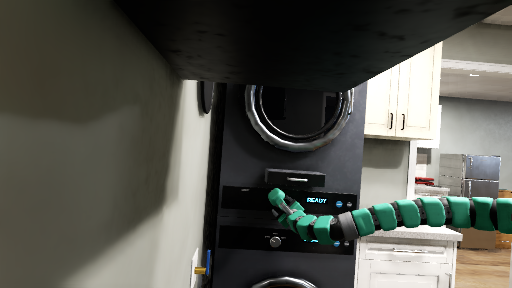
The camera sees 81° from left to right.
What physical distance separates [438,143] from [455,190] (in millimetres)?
772

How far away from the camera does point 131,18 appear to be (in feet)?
1.298

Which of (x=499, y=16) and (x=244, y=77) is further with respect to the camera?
(x=499, y=16)

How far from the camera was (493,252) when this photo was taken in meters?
4.500

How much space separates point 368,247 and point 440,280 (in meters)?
0.468

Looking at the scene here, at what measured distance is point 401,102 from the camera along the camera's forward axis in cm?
198.8

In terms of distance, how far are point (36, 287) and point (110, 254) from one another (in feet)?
0.482

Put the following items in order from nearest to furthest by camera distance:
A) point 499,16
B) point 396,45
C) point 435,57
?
point 396,45 → point 435,57 → point 499,16

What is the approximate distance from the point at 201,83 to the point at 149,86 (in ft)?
1.609

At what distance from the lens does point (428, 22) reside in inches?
13.65

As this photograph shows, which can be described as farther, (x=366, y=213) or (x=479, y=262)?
(x=479, y=262)

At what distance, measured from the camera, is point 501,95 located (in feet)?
15.754

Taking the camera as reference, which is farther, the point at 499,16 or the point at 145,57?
the point at 499,16

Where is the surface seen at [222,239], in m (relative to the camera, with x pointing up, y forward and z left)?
(-0.457, 1.427, 0.160)

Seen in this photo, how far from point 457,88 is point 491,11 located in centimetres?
514.1

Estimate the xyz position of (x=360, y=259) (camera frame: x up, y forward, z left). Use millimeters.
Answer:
(-665, 1718, -602)

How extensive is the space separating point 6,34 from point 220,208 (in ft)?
4.240

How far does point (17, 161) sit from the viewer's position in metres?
0.217

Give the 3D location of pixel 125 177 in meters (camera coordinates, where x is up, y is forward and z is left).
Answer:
(-0.048, 0.426, 0.186)

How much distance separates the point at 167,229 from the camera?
0.712 m

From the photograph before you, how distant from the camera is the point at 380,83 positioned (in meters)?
1.983

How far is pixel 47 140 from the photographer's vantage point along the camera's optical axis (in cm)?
24.9

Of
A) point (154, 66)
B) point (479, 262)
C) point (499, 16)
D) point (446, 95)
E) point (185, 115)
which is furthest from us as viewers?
point (446, 95)
